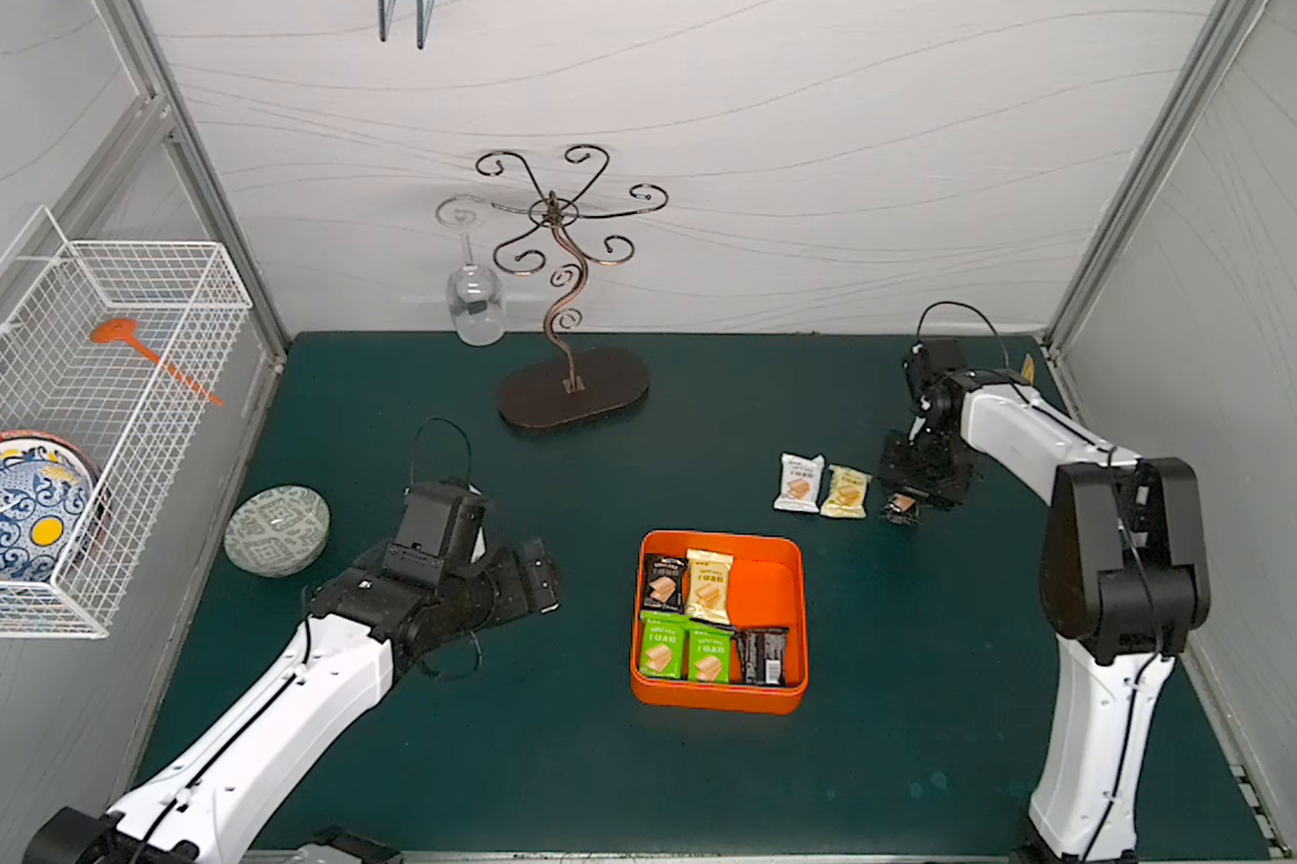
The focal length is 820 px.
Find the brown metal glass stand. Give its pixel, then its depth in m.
(606, 387), 1.162 m
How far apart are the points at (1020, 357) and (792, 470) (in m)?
0.421
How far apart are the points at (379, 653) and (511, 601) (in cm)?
20.1
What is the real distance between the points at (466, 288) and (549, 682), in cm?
45.3
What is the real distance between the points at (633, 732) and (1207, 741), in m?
0.603
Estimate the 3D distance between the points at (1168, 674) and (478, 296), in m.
0.759
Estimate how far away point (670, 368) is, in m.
1.181
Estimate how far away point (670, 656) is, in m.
0.891
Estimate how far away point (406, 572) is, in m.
0.645
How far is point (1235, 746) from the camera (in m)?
0.908
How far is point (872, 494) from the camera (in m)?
1.049
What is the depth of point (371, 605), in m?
0.585
